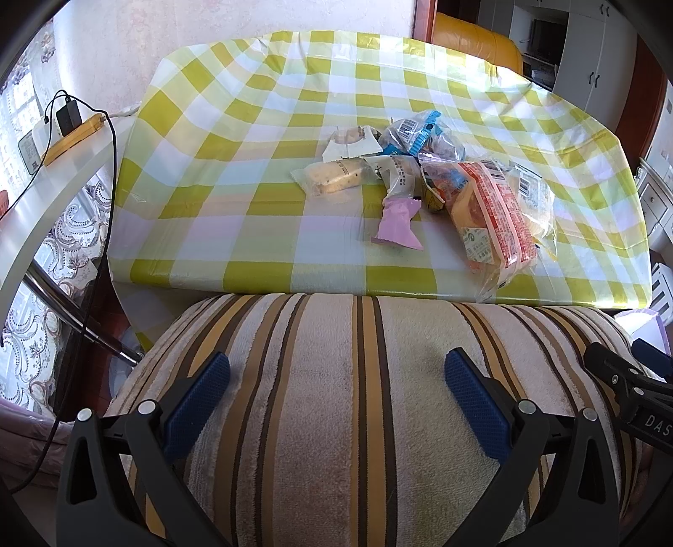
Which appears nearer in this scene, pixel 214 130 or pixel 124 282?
pixel 124 282

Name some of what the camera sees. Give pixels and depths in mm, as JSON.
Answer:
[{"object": "green-checked tablecloth", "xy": [260, 210], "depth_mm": 240}]

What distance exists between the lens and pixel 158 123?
0.755 ft

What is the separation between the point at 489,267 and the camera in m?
0.177

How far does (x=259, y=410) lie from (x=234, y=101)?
0.459m

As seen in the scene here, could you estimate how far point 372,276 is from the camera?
0.200 metres

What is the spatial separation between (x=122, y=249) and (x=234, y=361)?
8.38 inches

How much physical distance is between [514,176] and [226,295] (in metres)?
0.315

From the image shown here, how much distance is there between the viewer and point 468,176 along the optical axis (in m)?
0.174

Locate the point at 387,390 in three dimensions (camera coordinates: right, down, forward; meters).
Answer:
(0.021, 0.046, 0.101)

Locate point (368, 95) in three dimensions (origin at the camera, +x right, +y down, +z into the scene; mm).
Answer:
(65, -385, 438)

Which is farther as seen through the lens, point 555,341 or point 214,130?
point 214,130

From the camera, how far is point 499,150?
1.203ft

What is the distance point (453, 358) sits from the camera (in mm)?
101

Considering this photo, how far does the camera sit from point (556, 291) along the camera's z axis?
19.4cm

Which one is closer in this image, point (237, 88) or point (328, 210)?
point (328, 210)

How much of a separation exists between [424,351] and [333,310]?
0.056 meters

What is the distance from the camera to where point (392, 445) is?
0.080m
